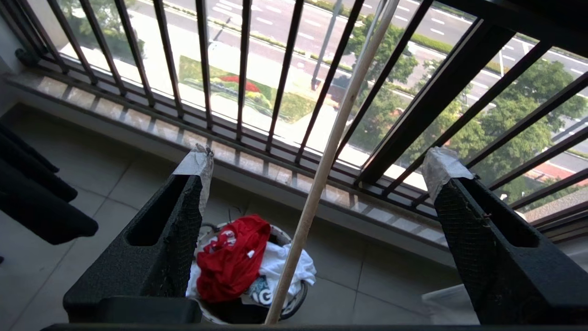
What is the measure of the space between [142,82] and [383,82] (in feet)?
2.817

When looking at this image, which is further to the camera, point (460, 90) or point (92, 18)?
point (92, 18)

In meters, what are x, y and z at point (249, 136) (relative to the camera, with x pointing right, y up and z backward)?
(-0.191, 0.114, -1.196)

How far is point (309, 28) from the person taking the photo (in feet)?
2.404

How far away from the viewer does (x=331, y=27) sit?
713 millimetres

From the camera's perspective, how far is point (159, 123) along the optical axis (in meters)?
1.217

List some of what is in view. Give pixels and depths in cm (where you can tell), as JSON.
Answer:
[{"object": "red garment", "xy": [232, 257], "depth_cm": 88.2}, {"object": "laundry basket", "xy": [294, 299], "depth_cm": 92.8}, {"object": "white T-shirt", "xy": [302, 266]}]

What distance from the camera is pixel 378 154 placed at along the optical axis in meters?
1.045

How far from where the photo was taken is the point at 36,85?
120.3cm

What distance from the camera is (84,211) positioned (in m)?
1.271

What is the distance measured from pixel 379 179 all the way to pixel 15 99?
1.649 meters

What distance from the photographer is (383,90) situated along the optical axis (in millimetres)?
836

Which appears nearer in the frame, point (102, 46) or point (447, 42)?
point (447, 42)

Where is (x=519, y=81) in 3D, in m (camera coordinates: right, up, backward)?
(0.501, 0.189, -0.677)

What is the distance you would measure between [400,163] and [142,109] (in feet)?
3.362

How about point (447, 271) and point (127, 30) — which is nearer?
point (127, 30)

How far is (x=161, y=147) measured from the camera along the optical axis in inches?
50.54

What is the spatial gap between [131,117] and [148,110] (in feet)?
0.259
